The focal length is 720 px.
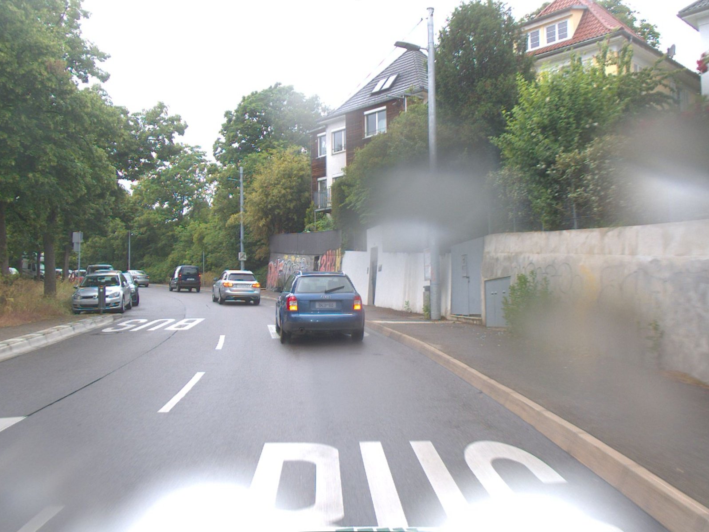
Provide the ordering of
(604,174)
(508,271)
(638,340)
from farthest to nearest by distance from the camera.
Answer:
(508,271)
(604,174)
(638,340)

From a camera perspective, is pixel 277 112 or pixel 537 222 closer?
pixel 537 222

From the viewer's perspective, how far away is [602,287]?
1128 centimetres

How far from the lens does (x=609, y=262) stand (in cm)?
1113

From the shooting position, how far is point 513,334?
1445cm

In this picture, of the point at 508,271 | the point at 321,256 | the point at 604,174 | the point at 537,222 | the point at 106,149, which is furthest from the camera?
the point at 321,256

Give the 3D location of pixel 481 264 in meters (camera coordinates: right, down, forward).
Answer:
(3.15, -0.03, 17.79)

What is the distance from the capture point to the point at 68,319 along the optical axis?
67.7 ft

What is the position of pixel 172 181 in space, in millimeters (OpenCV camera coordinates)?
(-19280, -8580, 75759)

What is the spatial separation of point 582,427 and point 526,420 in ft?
3.62

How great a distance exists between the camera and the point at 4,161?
20.3m

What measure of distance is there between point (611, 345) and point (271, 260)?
39480 millimetres

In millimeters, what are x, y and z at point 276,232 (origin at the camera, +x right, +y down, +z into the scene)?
(-5297, -2170, 48636)

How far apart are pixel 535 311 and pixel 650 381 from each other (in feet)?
15.5

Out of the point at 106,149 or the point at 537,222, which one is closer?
the point at 537,222

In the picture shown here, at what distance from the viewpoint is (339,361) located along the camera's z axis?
1194 cm

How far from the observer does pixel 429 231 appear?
2055 centimetres

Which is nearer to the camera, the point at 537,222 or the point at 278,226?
the point at 537,222

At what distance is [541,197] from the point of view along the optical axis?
13590 mm

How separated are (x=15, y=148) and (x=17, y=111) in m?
1.02

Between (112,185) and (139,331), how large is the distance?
8.27m

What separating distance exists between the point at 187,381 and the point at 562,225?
24.7ft

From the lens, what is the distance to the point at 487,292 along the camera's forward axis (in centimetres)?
1714
